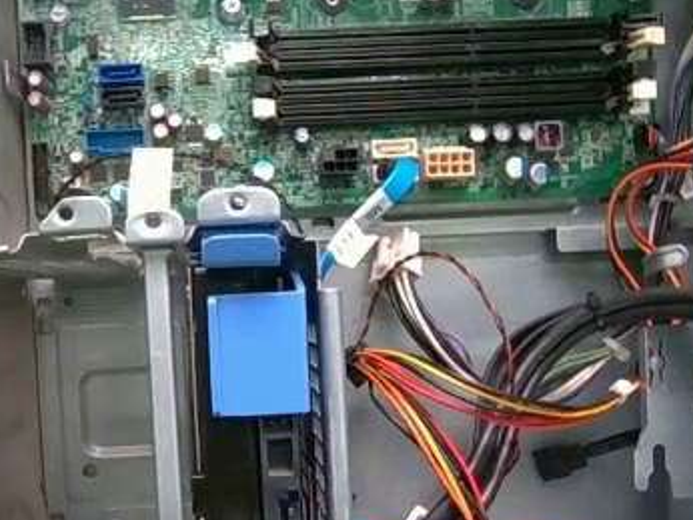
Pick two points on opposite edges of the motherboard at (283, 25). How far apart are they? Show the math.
Real size: about 22.8 cm
Edge pixels: (23, 25), (631, 25)
Size in pixels = 631 - 23 = 608 px
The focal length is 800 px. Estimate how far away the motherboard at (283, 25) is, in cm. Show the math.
Depth = focal length * real size / size in pixels = 800 * 22.8 / 608 = 30.0 cm
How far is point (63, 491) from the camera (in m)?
0.325
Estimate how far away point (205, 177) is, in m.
0.307
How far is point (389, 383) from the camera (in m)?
0.268
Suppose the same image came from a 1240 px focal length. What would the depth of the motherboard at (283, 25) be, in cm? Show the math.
Depth = focal length * real size / size in pixels = 1240 * 22.8 / 608 = 46.5 cm
